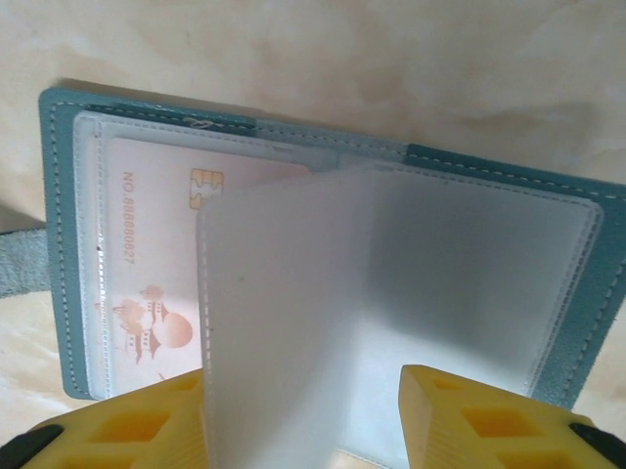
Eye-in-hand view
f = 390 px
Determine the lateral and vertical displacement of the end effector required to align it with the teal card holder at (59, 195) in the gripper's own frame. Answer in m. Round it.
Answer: To center the teal card holder at (59, 195) on the tool axis, the gripper moves 0.07 m to the left and 0.04 m up.
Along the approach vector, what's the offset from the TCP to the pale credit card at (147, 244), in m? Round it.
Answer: The approach depth from the fingertips to the pale credit card at (147, 244) is about 0.03 m.
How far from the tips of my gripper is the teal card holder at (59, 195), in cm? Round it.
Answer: The teal card holder at (59, 195) is located 9 cm from the end effector's fingertips.
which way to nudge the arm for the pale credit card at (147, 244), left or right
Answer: The lateral correction needed for the pale credit card at (147, 244) is to the left.
